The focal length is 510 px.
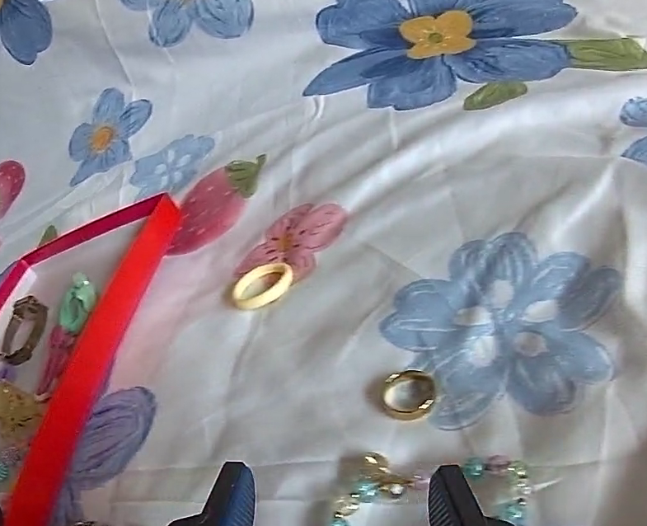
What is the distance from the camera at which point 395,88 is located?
1.453 feet

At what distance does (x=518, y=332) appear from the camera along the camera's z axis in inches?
8.09

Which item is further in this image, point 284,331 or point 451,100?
point 451,100

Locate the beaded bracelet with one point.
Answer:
(408, 521)

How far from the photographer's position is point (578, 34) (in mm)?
396

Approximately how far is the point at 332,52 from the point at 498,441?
47.7 centimetres

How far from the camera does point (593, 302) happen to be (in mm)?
198

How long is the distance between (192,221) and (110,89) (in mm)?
315

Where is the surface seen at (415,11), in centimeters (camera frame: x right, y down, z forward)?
(9.8, -28.3, 50.9)

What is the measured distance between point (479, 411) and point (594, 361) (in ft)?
0.167

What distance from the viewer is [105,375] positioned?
0.290m

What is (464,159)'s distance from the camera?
31.3cm

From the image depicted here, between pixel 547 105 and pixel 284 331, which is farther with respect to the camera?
pixel 547 105

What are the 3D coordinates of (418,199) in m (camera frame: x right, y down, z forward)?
(0.057, -0.039, 0.303)

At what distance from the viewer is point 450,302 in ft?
0.767

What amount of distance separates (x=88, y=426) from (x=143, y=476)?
71 millimetres

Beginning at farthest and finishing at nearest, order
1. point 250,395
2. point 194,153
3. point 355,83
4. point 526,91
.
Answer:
point 194,153 > point 355,83 > point 526,91 > point 250,395

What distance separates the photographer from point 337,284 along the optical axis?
0.280m
